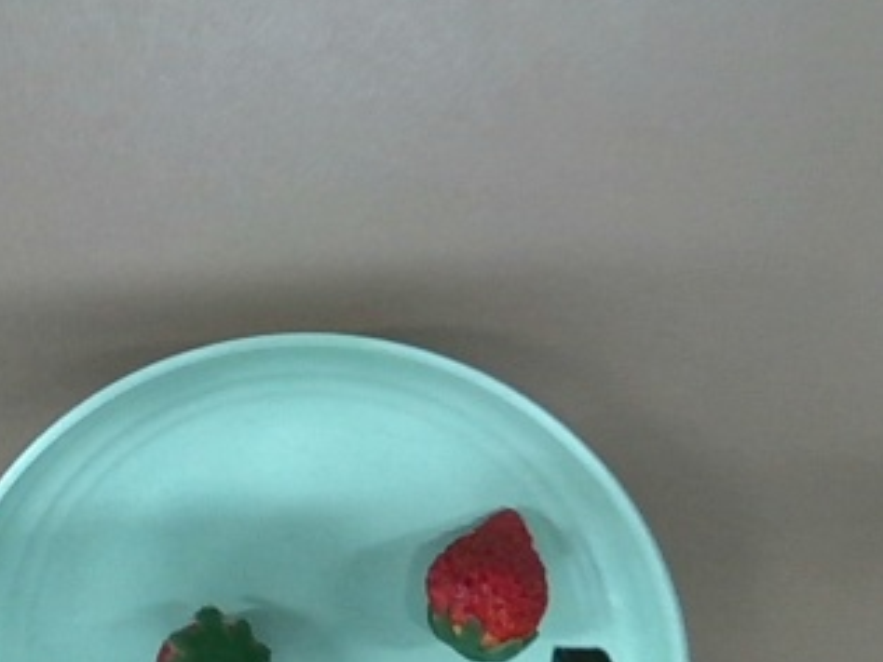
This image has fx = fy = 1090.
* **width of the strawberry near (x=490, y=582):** 3 centimeters.
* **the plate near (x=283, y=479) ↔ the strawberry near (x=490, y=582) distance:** 6 centimeters.
